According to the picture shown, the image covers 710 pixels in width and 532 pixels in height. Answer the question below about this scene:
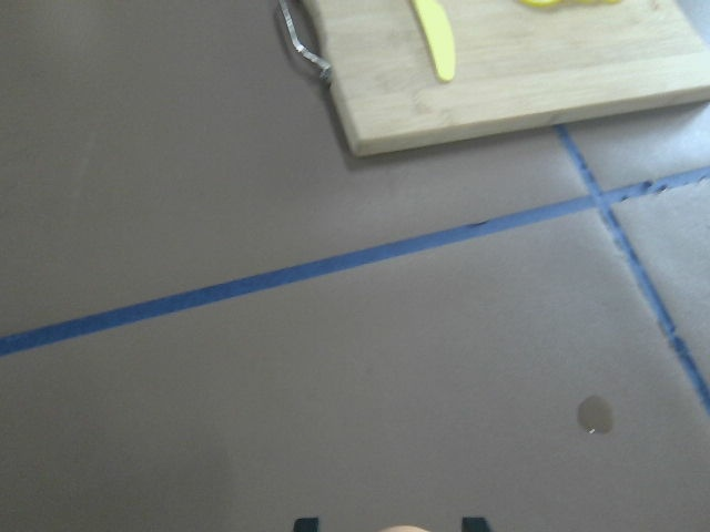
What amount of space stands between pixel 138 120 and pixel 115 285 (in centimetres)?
11.7

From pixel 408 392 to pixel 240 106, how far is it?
0.728 ft

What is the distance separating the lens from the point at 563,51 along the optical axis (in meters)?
0.398

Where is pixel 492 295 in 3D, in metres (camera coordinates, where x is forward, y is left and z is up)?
(0.333, -0.088, -0.017)

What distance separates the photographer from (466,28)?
391 mm

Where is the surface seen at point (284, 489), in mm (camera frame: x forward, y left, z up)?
(265, 36, -113)

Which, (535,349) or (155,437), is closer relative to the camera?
(155,437)

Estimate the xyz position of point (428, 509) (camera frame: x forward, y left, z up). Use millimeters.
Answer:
(275, -39, -128)

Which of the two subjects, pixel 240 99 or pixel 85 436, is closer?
pixel 85 436

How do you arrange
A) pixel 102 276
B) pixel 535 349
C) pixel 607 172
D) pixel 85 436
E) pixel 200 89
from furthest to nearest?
pixel 607 172, pixel 200 89, pixel 535 349, pixel 102 276, pixel 85 436

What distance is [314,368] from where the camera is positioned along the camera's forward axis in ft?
0.961

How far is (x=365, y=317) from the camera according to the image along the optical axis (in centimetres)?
31.1

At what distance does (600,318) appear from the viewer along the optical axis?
34.1 centimetres

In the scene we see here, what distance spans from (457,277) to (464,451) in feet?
0.349

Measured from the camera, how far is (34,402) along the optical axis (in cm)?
26.0

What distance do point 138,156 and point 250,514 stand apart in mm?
224

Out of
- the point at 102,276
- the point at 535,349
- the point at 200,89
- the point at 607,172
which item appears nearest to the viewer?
the point at 102,276

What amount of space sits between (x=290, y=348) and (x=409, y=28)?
251 mm

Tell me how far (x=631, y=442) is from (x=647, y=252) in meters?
0.137

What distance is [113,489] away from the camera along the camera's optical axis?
0.251 metres

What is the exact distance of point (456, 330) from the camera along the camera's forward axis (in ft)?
1.045

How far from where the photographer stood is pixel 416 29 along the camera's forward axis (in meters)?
0.381
